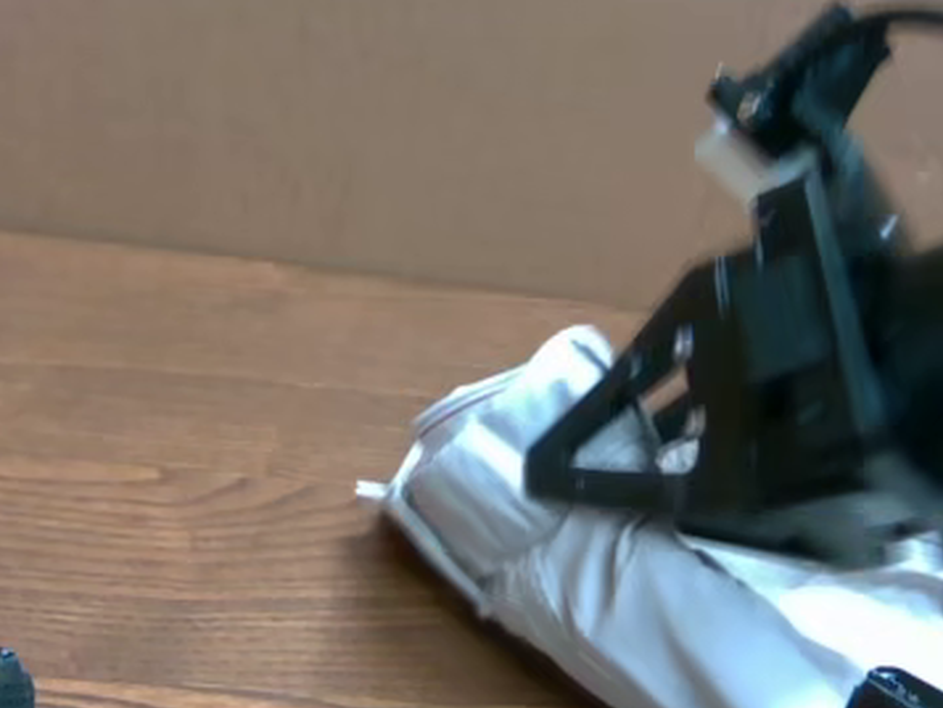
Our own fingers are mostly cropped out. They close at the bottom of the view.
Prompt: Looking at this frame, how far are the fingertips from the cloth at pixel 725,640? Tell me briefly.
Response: Something like 19.0 cm.

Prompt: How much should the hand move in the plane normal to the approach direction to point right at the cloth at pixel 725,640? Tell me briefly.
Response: You'd move 8.5 cm to the right and 10.9 cm down.

